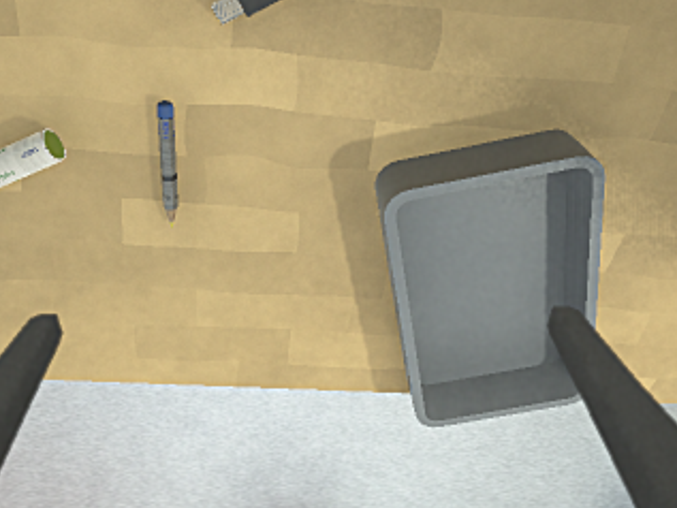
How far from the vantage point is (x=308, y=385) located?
50.4 cm

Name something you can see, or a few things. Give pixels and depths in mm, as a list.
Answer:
- battery [5,165]: 346 mm
- tray [490,270]: 447 mm
- pencil [167,159]: 366 mm

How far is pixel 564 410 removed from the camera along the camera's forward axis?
71.70 inches

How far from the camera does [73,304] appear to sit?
0.435 meters

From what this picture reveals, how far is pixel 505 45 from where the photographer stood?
13.94 inches

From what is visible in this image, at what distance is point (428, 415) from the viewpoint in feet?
1.583

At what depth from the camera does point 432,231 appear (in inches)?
16.64

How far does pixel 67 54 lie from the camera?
1.090 ft
